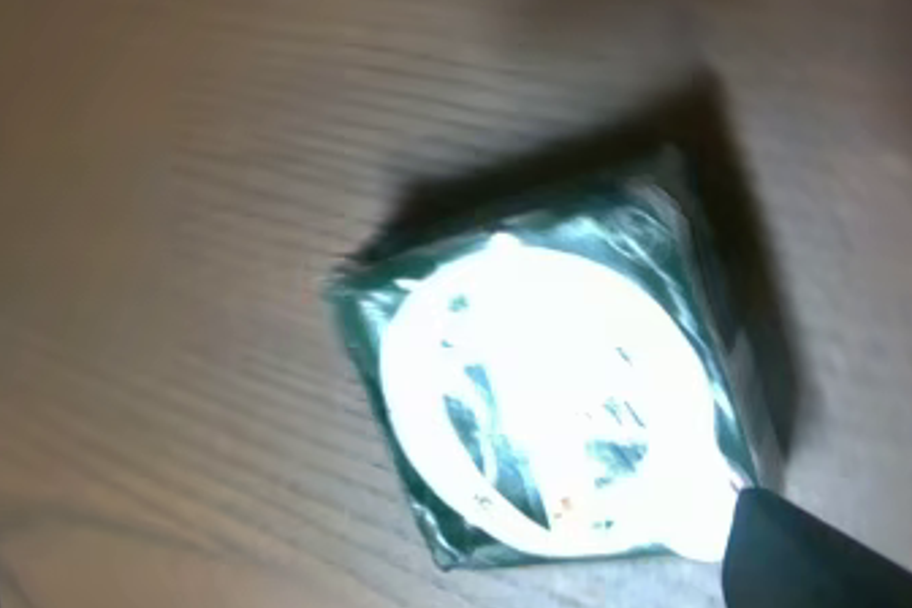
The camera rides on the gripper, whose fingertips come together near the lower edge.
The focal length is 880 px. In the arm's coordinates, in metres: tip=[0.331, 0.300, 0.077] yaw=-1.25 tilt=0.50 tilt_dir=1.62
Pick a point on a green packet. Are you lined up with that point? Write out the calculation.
Green packet: pixel (546, 343)
Spot straight below the gripper: (505, 388)
Error right in the picture ≈ 0.006 m
Error up in the picture ≈ 0.009 m
Picture right, in the arm's axes = (cos(yaw), sin(yaw)) = (cos(-1.25), sin(-1.25)) = (0.315, -0.949)
Picture up, in the arm's axes = (-sin(yaw), cos(yaw)) = (0.949, 0.315)
Move = error right * picture right + error up * picture up = 0.006 * (0.315, -0.949) + 0.009 * (0.949, 0.315) = (0.010, -0.003) m
Goal = tip + move = (0.331, 0.300) + (0.010, -0.003) = (0.341, 0.297) m
Distance to move = sqrt(0.010^2 + (-0.003)^2) = 0.010 m
Lined up (within 0.02 m)? 0.010 < 0.02, so yes
